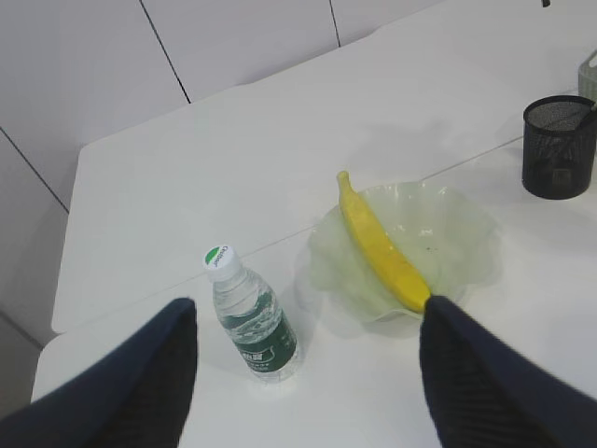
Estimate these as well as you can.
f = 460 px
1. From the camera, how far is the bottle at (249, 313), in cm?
Approximately 42.6 cm.
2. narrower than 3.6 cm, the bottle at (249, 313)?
no
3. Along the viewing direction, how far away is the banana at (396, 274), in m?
It's roughly 0.515 m from the lens.
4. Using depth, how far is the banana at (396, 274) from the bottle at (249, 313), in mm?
My estimate is 181 mm.
